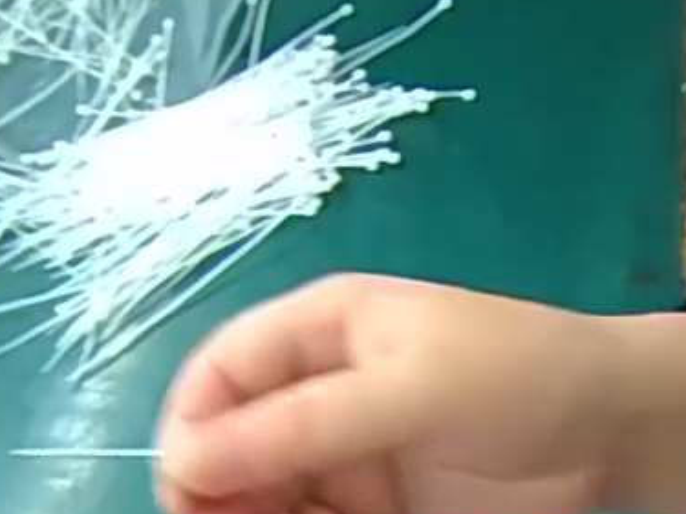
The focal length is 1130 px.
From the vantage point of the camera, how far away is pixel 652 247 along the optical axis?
17.15 inches

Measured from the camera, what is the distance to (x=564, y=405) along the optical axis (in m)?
0.270

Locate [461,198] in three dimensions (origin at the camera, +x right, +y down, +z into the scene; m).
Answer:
(0.050, -0.025, 0.475)

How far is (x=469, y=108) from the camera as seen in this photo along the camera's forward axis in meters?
0.506

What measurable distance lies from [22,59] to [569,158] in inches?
10.67

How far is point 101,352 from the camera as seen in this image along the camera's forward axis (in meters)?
0.448

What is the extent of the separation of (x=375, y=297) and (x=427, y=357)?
2.7cm

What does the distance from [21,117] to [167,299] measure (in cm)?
12.7

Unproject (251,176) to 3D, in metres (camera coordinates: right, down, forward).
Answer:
(-0.039, -0.034, 0.484)

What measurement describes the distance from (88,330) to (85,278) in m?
0.024

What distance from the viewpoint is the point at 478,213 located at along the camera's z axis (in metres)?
0.467

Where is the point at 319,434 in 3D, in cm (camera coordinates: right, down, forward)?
(-0.5, 3.9, 25.3)

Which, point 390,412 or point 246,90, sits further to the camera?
point 246,90

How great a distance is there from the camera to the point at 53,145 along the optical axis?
1.671 feet

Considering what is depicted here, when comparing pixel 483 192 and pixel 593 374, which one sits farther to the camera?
pixel 483 192

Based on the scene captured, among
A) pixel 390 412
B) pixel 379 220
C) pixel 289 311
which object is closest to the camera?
pixel 390 412

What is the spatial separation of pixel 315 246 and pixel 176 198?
0.065 metres

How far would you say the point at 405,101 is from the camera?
19.86 inches

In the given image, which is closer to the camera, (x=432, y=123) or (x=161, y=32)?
(x=432, y=123)

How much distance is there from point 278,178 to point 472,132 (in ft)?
0.293

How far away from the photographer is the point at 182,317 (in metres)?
0.456

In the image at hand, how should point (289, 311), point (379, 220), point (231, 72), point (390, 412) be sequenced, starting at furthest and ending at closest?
point (231, 72), point (379, 220), point (289, 311), point (390, 412)

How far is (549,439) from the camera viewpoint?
0.274m
